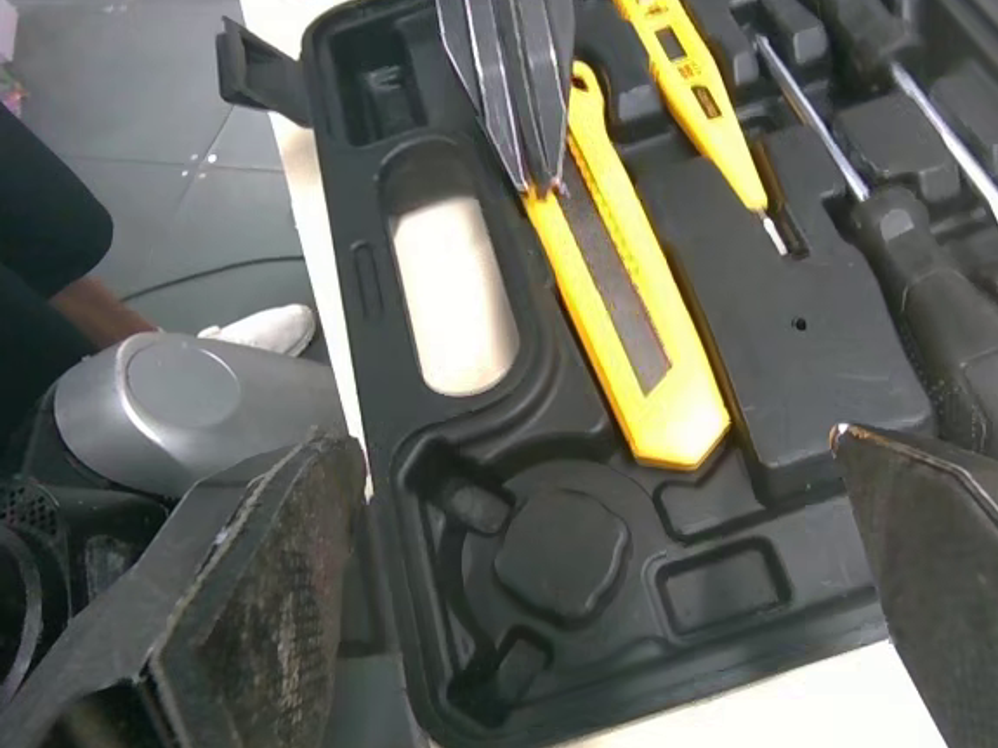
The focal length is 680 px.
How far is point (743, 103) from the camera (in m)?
0.199
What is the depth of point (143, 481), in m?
0.329
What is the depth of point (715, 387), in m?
0.156
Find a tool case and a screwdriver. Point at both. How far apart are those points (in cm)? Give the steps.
Tool case: pixel (573, 589), depth ≈ 14.2 cm
Screwdriver: pixel (684, 72), depth ≈ 19.8 cm
Offset in the image plane ≈ 13.9 cm
Depth offset = 19.8 - 14.2 = 5.6 cm
Straight-line distance = √(offset in the image plane² + depth offset²) = √(13.9² + 5.6²) = 15.0 cm
